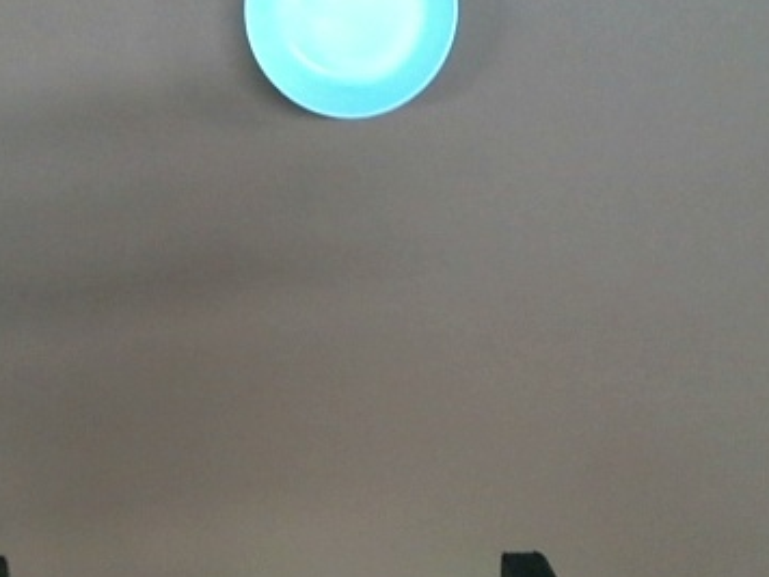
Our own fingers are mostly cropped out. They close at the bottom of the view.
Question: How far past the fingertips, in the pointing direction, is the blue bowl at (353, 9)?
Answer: 0.36 metres more.

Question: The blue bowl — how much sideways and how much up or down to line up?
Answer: The offset is 0.04 metres to the right and 0.17 metres up.

